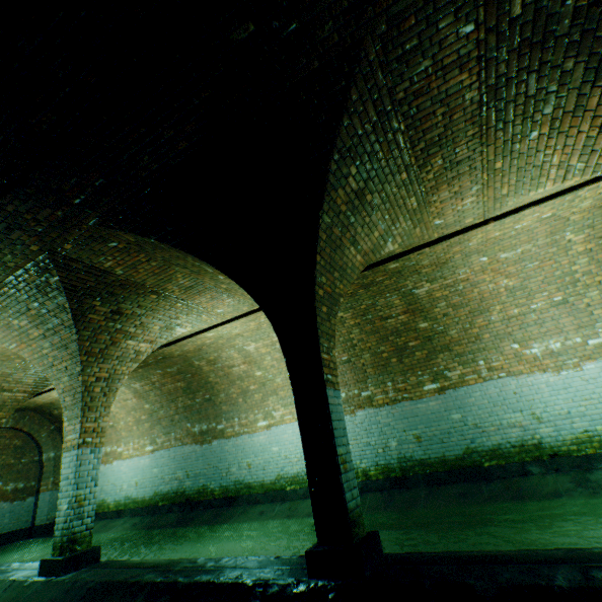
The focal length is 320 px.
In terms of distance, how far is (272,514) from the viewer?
331 inches

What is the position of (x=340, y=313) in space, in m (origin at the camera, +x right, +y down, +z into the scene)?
(1.01, 0.32, 8.40)

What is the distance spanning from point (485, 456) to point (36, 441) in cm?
1651

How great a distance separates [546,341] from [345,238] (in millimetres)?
5620

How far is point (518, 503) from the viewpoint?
5955 mm

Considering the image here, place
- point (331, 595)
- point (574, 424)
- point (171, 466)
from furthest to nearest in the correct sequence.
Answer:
point (171, 466), point (574, 424), point (331, 595)

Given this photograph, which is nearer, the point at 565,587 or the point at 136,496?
the point at 565,587

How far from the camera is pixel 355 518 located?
3.58 metres

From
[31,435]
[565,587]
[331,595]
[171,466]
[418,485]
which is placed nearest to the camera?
[565,587]

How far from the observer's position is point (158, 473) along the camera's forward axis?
11322 millimetres

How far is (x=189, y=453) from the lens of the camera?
1093cm

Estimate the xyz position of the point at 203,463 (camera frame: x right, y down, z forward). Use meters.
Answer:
(-3.15, 5.22, 10.55)

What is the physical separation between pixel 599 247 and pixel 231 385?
32.3 feet

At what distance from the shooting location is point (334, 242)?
14.5 feet

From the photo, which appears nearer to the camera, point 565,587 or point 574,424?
point 565,587

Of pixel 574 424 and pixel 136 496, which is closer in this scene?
pixel 574 424

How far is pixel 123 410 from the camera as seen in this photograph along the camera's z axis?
12.4 meters

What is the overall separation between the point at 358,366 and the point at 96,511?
11525mm

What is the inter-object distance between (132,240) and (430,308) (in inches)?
257

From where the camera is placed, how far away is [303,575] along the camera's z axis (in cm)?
349

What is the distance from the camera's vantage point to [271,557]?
13.9 feet

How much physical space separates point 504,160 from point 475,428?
5.67 meters

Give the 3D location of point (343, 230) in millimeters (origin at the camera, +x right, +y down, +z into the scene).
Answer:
(579, -975, 4443)
